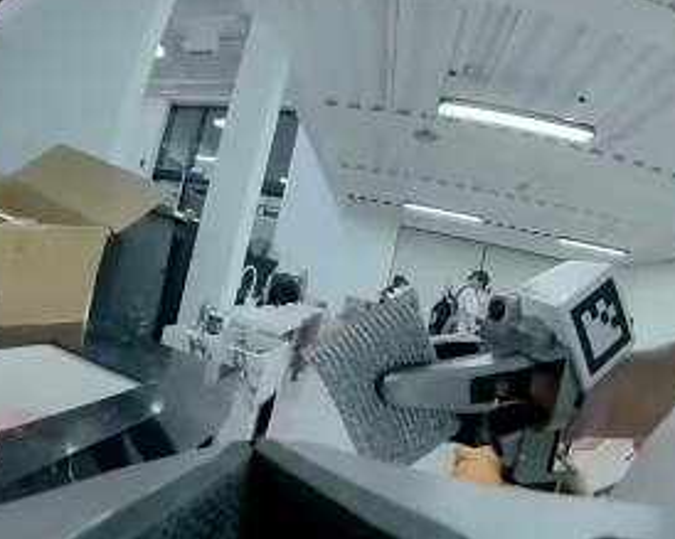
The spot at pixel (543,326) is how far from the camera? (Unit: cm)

Somewhere near 27.3 cm.

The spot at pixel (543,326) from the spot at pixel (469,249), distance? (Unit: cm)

Around 593.4 cm.

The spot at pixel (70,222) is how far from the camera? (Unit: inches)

36.8 in from the camera.

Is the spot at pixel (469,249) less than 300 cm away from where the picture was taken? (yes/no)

No.

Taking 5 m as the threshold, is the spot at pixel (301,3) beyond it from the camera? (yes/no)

No.

